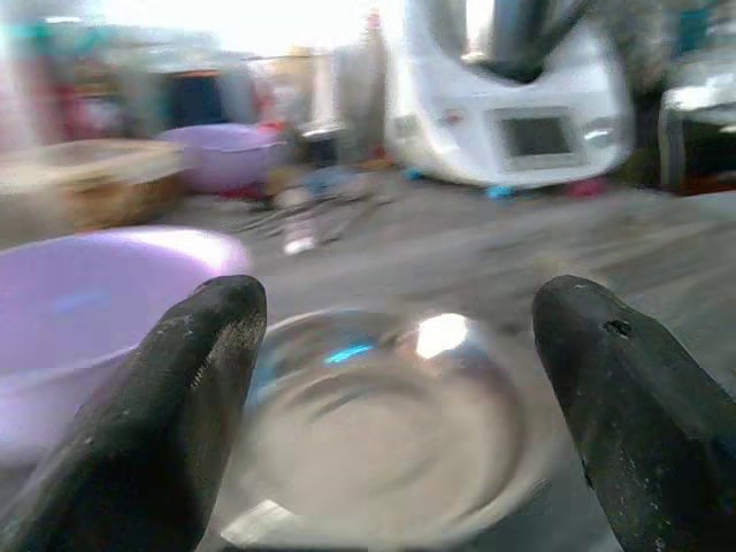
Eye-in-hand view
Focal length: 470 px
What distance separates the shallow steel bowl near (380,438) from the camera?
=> 0.20 meters
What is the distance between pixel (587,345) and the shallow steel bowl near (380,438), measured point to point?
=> 0.14 meters
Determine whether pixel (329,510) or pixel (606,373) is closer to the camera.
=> Pixel (606,373)
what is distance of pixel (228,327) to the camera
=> 0.08 meters
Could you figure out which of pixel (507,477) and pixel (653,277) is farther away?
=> Pixel (653,277)
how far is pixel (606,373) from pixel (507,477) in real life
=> 0.12 meters
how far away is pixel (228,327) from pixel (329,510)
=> 0.12 meters
